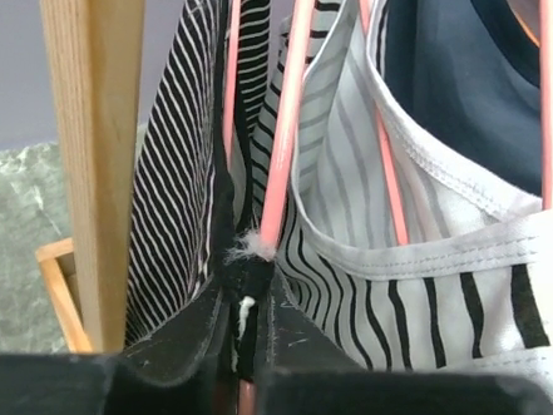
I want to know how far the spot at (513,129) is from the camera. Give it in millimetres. 251
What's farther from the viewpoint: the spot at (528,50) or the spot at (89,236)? spot at (528,50)
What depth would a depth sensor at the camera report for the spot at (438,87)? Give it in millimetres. 276
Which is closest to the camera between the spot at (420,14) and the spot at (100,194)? spot at (100,194)
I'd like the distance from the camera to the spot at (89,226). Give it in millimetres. 205
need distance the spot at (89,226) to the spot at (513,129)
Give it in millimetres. 210
